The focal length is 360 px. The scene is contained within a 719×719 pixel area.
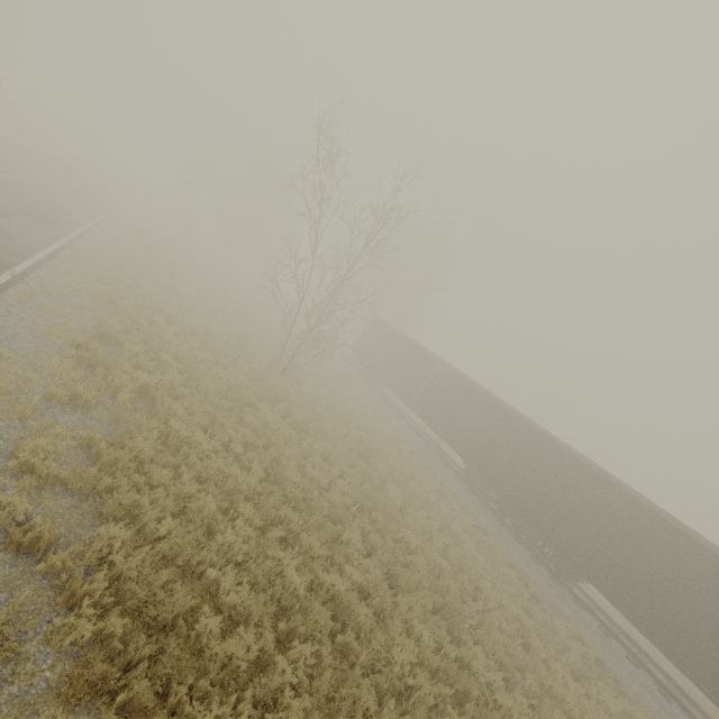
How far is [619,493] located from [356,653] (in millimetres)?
13031

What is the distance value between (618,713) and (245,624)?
11169 mm

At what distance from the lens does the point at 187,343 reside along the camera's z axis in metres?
13.7

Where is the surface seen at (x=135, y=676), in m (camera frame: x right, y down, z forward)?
(-2.57, 3.64, 4.12)

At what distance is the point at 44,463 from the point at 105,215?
998 inches

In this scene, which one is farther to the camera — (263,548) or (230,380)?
(230,380)

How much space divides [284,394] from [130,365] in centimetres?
601

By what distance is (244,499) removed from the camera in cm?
845

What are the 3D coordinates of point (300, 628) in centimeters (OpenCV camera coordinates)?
(-98, 446, 596)

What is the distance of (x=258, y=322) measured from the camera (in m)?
23.4

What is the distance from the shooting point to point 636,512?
13.7m

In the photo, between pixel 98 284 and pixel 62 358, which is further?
pixel 98 284

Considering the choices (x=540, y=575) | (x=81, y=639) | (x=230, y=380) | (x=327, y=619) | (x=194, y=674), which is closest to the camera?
(x=81, y=639)

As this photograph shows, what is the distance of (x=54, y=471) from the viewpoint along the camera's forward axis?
559cm

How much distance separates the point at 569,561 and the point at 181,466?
15.2 meters

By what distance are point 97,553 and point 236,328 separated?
1517 cm

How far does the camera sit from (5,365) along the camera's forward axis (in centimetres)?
720

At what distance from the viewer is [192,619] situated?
210 inches

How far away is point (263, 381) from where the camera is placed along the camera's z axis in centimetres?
1559

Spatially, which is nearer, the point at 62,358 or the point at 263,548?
the point at 263,548

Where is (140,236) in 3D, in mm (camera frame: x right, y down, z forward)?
(-15594, -8779, 25656)

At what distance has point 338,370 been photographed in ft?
89.7

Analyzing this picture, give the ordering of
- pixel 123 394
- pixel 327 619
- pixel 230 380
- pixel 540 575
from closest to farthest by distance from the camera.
pixel 327 619 → pixel 123 394 → pixel 230 380 → pixel 540 575
